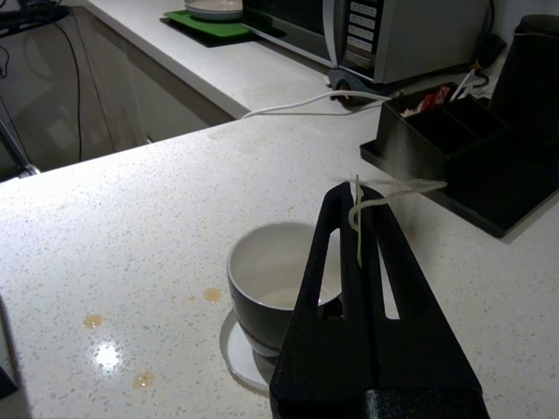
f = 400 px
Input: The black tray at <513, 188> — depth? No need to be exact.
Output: roughly 20 in
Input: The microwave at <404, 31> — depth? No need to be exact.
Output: roughly 28 in
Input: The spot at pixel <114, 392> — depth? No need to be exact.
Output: roughly 13 in
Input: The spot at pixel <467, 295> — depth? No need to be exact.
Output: roughly 15 in
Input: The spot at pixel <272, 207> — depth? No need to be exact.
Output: roughly 20 in
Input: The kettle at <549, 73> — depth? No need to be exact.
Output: roughly 20 in
